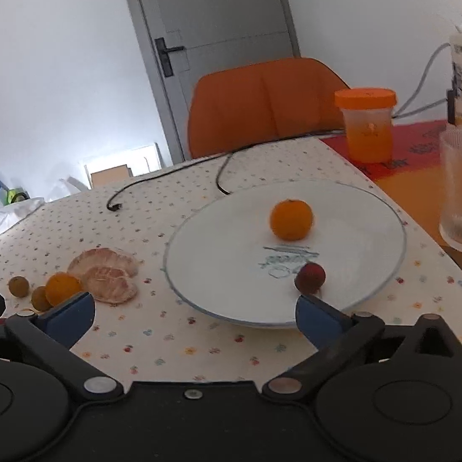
The dark red fruit seen at (310, 278): how wide, in metres? Leave out the unit. 0.025
I'm trying to tell which is farther from the camera, the dark red fruit seen at (310, 278) or the orange-lidded cup. orange-lidded cup
